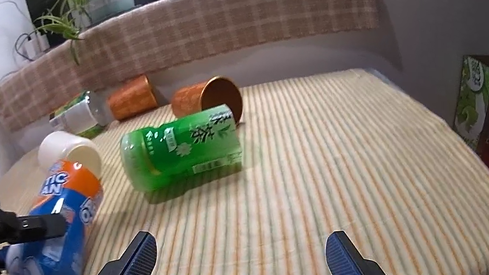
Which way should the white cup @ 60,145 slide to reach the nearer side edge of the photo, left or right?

left

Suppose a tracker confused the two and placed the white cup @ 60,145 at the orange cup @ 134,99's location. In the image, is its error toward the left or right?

right

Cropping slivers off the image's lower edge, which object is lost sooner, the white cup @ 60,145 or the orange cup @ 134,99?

the white cup

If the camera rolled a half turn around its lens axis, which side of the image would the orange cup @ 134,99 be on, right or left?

right

